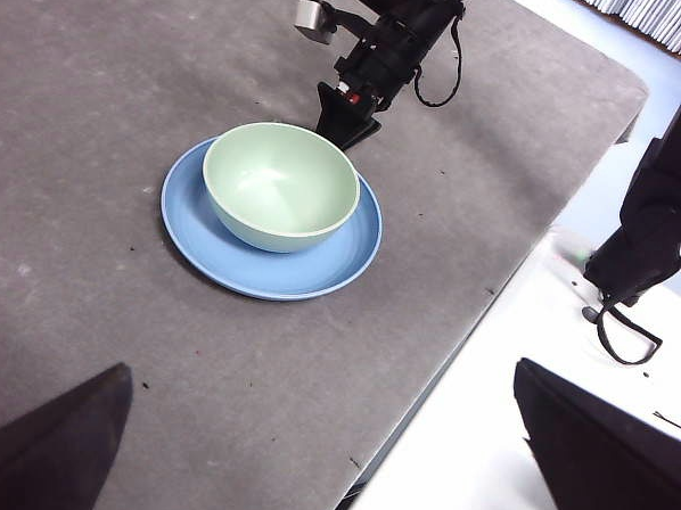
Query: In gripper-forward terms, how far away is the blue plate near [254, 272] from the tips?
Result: 298 mm
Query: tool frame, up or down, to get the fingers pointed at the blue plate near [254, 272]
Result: down
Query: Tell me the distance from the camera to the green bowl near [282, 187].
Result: 502 mm
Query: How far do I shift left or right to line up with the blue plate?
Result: left 61 mm
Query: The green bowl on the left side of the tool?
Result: yes
